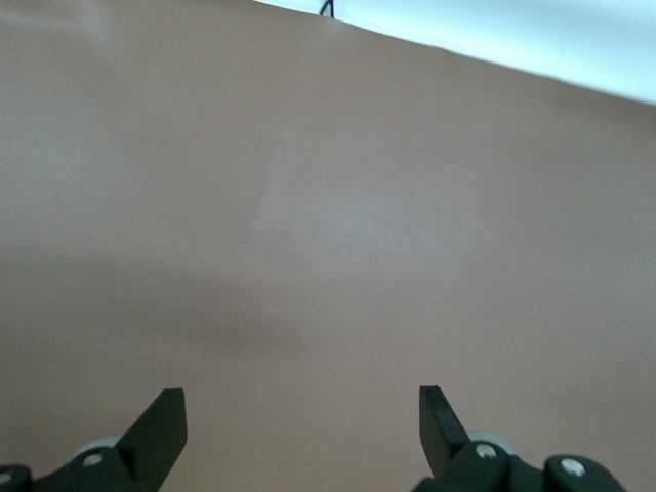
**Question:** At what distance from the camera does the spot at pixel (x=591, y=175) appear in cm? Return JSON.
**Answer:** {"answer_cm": 64.6}

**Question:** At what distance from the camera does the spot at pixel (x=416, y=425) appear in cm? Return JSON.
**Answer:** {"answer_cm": 62.9}

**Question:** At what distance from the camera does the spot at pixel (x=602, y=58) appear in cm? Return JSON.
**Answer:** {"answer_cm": 65.2}

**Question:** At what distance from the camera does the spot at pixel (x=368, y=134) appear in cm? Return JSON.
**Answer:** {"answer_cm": 62.1}

